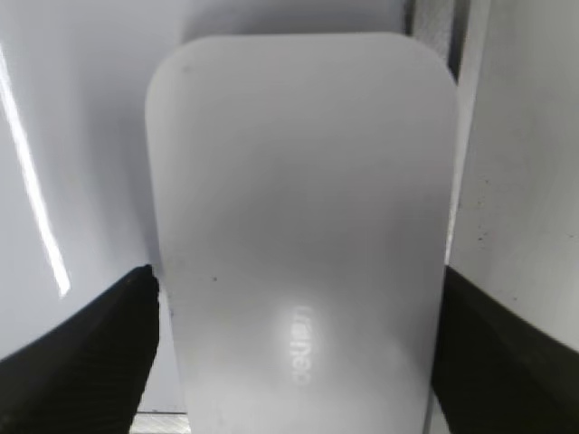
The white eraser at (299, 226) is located 33mm from the end effector's fingertips.
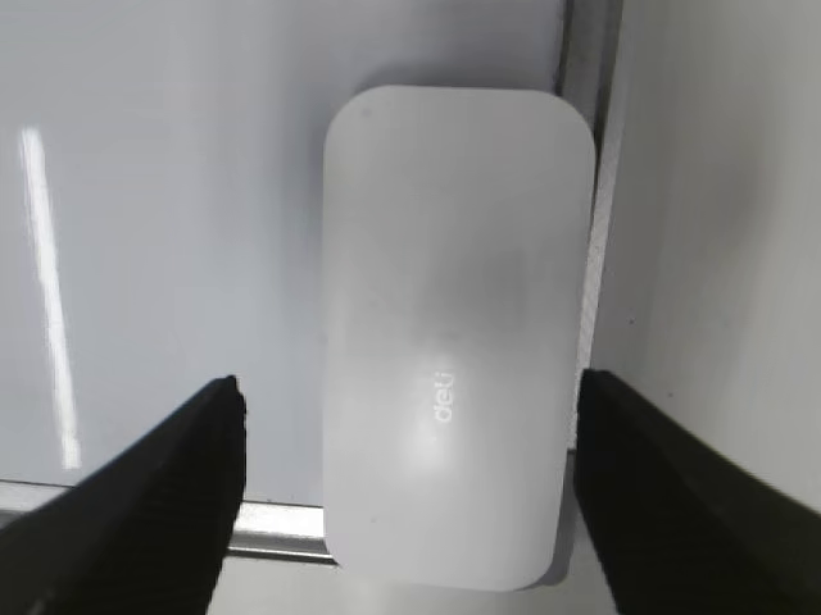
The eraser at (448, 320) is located 34mm from the end effector's fingertips.
